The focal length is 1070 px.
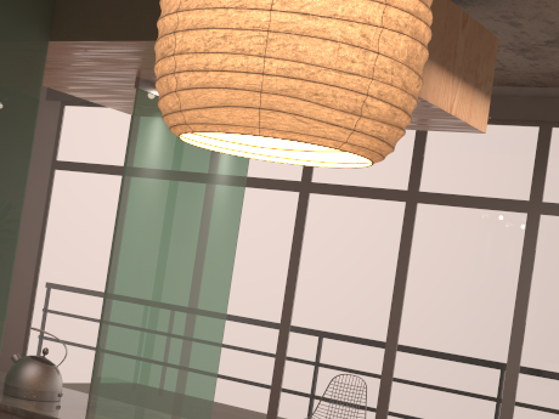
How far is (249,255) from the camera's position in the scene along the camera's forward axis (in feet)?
32.3

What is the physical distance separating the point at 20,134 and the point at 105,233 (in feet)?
17.9

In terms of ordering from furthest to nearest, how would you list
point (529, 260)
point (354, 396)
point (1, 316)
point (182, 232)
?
1. point (354, 396)
2. point (529, 260)
3. point (182, 232)
4. point (1, 316)

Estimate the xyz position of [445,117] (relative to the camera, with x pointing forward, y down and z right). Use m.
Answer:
(6.14, -0.52, 0.92)

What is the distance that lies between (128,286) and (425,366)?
136 inches

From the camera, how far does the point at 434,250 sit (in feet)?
29.5

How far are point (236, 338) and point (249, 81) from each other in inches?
333

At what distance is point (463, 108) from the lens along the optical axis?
6183mm

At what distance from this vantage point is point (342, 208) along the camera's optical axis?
9462 mm

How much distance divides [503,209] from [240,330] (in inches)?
103

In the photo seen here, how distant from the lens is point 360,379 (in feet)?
30.1

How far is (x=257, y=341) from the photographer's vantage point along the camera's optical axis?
9.70 metres

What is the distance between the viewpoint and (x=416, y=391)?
8.91 meters

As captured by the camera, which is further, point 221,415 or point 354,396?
point 221,415

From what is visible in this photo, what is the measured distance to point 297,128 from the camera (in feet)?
4.86

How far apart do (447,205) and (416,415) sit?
1736 millimetres

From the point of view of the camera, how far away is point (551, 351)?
844cm

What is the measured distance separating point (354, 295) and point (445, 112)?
3.55 metres

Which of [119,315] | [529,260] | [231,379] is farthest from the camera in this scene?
[231,379]

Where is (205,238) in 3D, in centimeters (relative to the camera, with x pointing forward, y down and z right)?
(693, 19, -48)

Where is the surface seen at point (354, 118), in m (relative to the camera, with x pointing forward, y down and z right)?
(1.50, -0.13, 0.10)

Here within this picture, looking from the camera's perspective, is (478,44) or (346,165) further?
(478,44)

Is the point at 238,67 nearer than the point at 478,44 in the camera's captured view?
Yes
